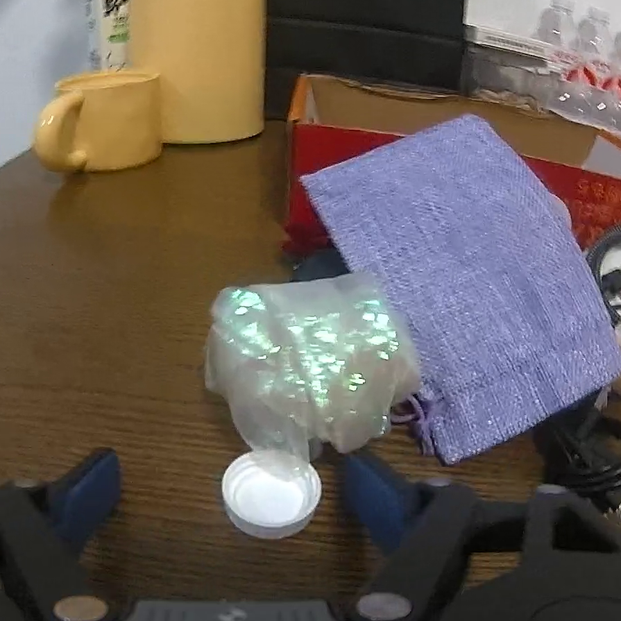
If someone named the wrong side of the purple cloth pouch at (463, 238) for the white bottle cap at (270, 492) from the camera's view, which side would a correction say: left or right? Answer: Left
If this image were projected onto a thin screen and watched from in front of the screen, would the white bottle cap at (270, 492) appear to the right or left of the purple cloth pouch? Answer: Left
